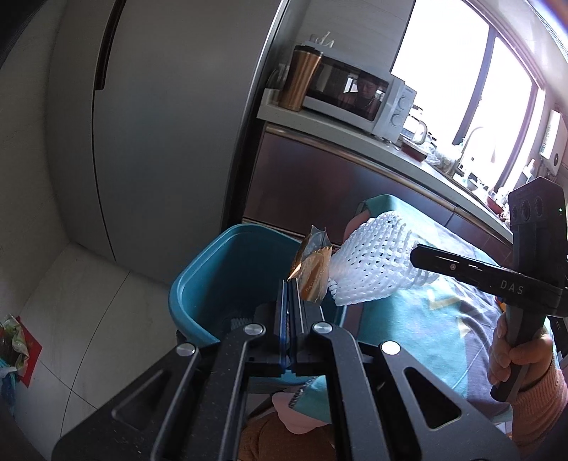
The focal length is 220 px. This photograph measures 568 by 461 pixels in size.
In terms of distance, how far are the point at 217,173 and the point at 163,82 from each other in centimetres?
28.6

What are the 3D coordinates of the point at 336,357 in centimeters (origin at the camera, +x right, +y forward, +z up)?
(1.7, 6.1, -4.2)

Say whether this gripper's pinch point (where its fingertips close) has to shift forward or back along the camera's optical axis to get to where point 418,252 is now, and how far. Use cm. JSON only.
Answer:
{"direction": "forward", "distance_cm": 2.8}

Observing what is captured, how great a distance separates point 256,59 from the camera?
0.36 meters

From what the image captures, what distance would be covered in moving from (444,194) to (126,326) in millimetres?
1279

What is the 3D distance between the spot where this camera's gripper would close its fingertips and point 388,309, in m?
0.14

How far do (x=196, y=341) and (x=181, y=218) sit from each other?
0.52 meters

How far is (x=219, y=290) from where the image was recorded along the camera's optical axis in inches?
12.90

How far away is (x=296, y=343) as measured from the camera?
7.4 centimetres

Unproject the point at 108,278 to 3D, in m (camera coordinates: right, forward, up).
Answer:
(-0.817, 0.748, -0.227)

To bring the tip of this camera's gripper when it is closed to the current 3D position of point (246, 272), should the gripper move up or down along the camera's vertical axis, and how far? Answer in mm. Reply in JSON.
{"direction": "down", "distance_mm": 34}

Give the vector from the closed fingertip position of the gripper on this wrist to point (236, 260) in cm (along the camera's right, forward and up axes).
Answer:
(-7.5, 19.9, -1.2)

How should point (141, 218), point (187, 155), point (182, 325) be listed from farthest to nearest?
1. point (141, 218)
2. point (187, 155)
3. point (182, 325)

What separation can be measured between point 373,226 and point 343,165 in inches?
16.18

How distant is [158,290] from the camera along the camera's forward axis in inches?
32.32

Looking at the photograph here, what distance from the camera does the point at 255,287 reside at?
0.35 metres

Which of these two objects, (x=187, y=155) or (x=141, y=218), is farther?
(x=141, y=218)

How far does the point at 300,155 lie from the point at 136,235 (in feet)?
2.08

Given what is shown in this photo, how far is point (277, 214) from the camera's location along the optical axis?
0.70 metres

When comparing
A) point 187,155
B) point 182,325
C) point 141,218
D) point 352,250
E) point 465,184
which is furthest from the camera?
point 465,184

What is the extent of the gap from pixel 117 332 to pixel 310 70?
112.3 cm

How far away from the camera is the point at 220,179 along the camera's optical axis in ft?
1.75

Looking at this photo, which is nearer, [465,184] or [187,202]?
[187,202]

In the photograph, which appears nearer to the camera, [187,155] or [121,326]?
[187,155]

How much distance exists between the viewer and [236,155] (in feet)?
1.70

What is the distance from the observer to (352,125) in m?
0.70

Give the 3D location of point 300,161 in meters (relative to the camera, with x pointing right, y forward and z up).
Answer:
(0.041, 0.590, 0.189)
